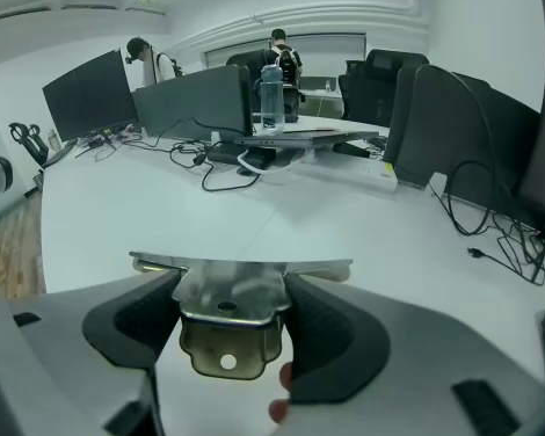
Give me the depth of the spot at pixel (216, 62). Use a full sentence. Relative to the camera, the spot at pixel (216, 62) sits at a depth of 122.4 inches.
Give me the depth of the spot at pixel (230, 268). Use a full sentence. Relative to the camera, the spot at pixel (230, 268) sits at a depth of 4.6 inches.
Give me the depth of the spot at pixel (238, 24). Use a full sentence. Relative to the camera, the spot at pixel (238, 24) sits at a depth of 78.0 inches.
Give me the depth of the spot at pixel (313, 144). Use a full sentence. Relative to the camera, the spot at pixel (313, 144) sits at a depth of 10.8 inches.
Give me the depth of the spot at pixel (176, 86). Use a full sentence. Relative to the camera, the spot at pixel (176, 86) sits at a depth of 17.4 inches.
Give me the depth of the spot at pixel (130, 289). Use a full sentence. Relative to the camera, the spot at pixel (130, 289) sits at a depth of 2.6 inches.
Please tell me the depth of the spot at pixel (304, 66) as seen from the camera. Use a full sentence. In this image, the depth of the spot at pixel (304, 66) is roughly 102.7 inches.
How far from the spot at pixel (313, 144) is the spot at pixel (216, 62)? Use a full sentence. In the real scene, the spot at pixel (216, 62) and the spot at pixel (313, 144) are separated by 190.7 inches, point to point.
